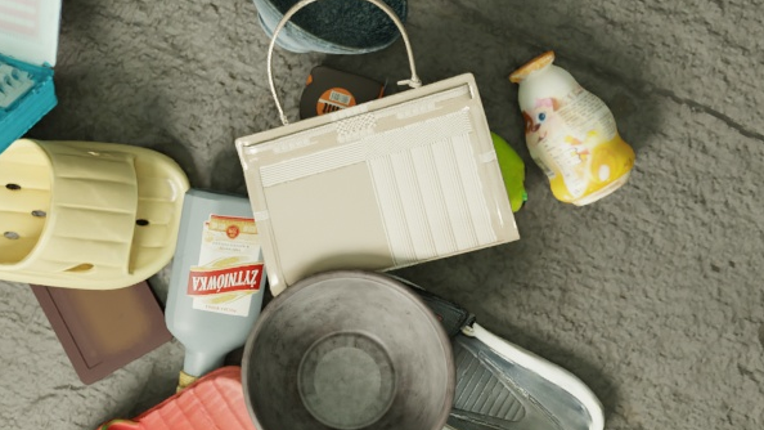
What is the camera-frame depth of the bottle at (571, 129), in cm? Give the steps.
Edge pixels: (527, 62), (606, 196)
Real size across the view: about 11.2 cm
Size in pixels = sqrt((606 - 527)^2 + (196 - 62)^2) = 156 px
Focal length: about 1180 px
Depth = focal length * real size / size in pixels = 1180 * 11.2 / 156 = 84.7 cm
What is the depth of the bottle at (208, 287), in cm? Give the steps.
Edge pixels: (212, 192), (185, 387)
Real size across the view: about 15.0 cm
Size in pixels = sqrt((212 - 185)^2 + (387 - 192)^2) = 197 px
Depth = focal length * real size / size in pixels = 1180 * 15.0 / 197 = 89.8 cm
